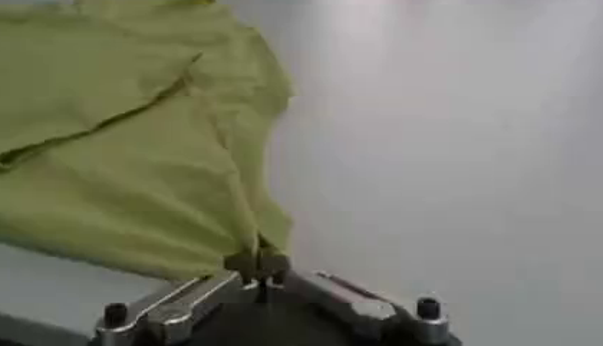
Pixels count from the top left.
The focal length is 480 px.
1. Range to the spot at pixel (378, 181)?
about 290 mm
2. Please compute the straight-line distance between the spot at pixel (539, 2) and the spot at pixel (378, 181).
about 365 mm
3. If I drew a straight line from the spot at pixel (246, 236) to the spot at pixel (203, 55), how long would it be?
about 200 mm
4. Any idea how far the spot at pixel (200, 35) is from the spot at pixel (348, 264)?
about 267 mm
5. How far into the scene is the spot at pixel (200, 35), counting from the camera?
about 414 mm
